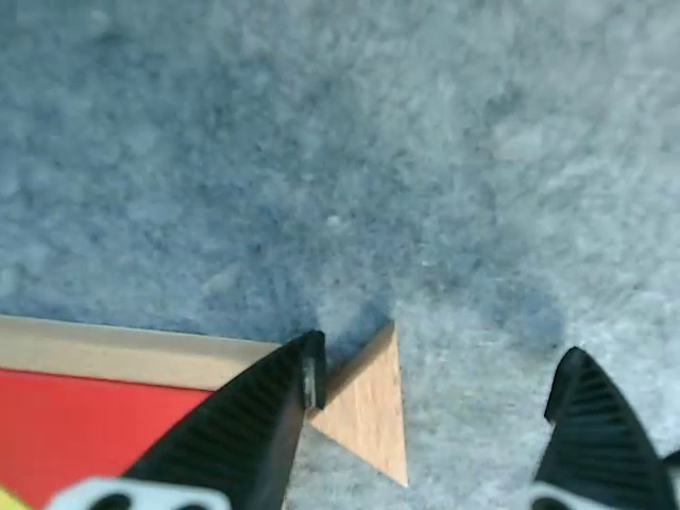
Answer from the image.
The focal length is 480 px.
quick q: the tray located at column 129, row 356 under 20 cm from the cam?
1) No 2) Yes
2
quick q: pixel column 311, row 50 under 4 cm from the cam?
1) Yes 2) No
2
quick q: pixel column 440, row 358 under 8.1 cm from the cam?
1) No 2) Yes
1
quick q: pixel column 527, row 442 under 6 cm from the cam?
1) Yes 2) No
2
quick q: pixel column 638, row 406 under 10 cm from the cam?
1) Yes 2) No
2
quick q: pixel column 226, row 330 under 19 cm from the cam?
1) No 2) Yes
2
